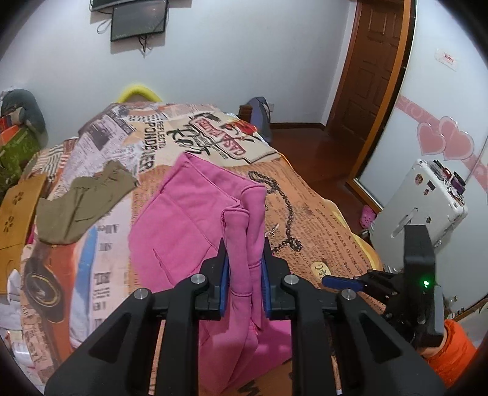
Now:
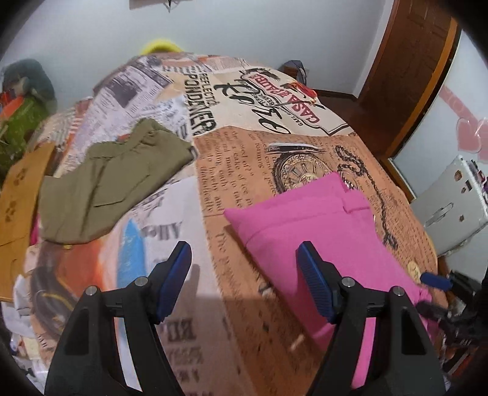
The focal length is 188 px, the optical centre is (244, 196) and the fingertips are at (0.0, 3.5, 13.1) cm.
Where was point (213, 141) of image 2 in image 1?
[148, 176]
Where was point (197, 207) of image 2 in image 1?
[129, 216]
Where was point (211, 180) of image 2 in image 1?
[140, 201]
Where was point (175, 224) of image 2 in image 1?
[115, 225]
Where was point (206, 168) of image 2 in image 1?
[138, 193]
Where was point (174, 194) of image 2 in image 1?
[118, 208]
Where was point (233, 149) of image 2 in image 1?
[157, 181]
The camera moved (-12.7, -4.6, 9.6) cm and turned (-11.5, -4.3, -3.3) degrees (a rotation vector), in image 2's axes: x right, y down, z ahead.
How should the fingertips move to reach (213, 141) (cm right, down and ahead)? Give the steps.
Same point in image 1: (148, 176)
Lens distortion: too large to triangulate
Estimated depth ~ 25.8 cm
Right of the camera ~ -4.4 cm
Down from the camera ~ -7.9 cm
From the fingertips = (right, down, depth) - fingertips = (-4.4, -7.9, 25.8) - (0.0, 3.5, 13.1) = (-4.4, -11.4, 12.7) cm
Is that point where the fingertips would close? no
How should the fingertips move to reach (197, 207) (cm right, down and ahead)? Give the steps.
Same point in image 1: (129, 216)
Lens distortion: too large to triangulate
Estimated depth ~ 19.5 cm
Right of the camera = (x - centre x) * depth / focal length = (197 - 244) * 19.5 / 188 = -4.9 cm
Down from the camera = (y - centre y) * depth / focal length = (207 - 196) * 19.5 / 188 = 1.1 cm
From the fingertips = (right, down, depth) - fingertips = (-4.9, 1.1, 19.5) - (0.0, 3.5, 13.1) = (-4.9, -2.4, 6.4) cm
Is that point where the fingertips would close? no
